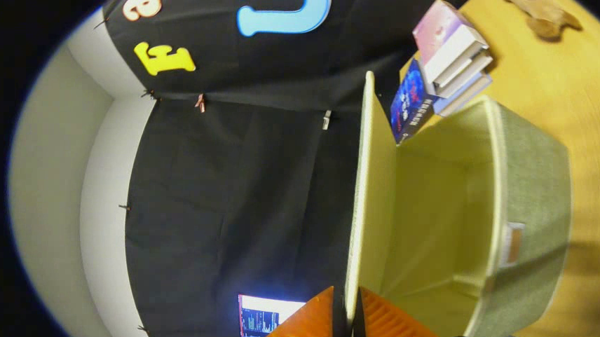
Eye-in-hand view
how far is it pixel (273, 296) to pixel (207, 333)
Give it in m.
0.488 metres.
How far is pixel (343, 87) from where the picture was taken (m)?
0.989 metres.
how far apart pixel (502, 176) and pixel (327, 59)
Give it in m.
0.885 metres.
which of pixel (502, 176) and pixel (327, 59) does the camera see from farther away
Pixel (327, 59).
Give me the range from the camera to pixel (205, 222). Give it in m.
0.971 metres.
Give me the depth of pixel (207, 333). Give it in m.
0.807 metres.
